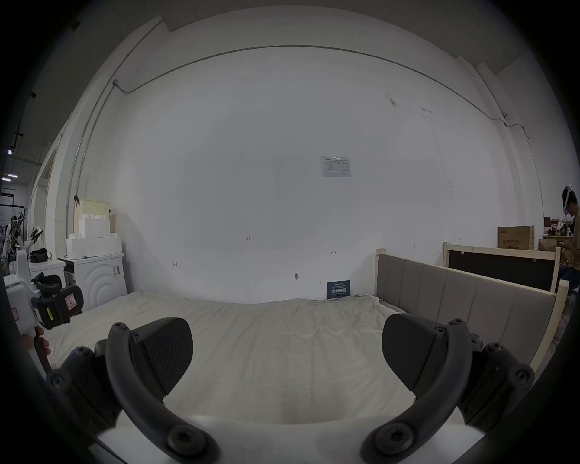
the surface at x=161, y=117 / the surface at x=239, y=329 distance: 2073 mm.
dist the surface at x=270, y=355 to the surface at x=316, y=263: 743 mm.
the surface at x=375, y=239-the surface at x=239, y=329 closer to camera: The surface at x=239, y=329.
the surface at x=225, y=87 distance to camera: 1196 mm.
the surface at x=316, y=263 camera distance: 1203 mm.
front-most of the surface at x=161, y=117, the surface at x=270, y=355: The surface at x=270, y=355.
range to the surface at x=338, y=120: 1203 mm.
